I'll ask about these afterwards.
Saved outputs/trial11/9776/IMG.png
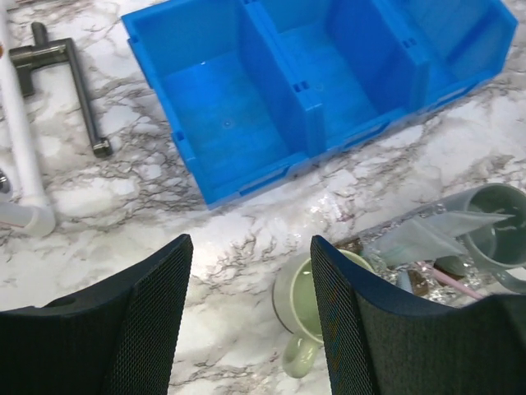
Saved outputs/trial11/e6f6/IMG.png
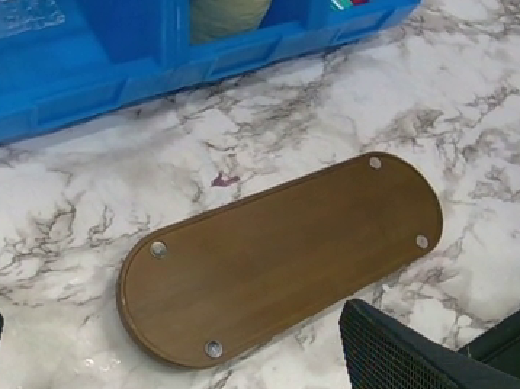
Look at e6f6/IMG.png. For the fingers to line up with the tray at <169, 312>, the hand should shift 1.0 cm left.
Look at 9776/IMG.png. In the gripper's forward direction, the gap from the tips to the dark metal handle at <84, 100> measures 30.9 cm.
